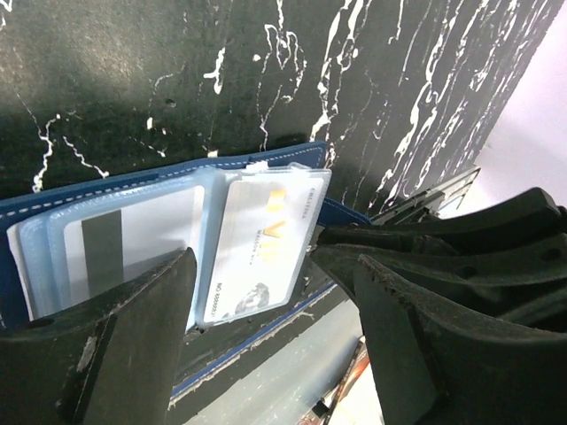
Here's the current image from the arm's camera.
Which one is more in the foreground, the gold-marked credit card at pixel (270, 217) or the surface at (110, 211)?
surface at (110, 211)
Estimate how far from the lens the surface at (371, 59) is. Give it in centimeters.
19.8
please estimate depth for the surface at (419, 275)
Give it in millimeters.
177
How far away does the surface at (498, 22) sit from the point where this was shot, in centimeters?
32.5
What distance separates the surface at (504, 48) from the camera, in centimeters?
38.4
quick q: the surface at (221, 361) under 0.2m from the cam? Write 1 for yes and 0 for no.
0
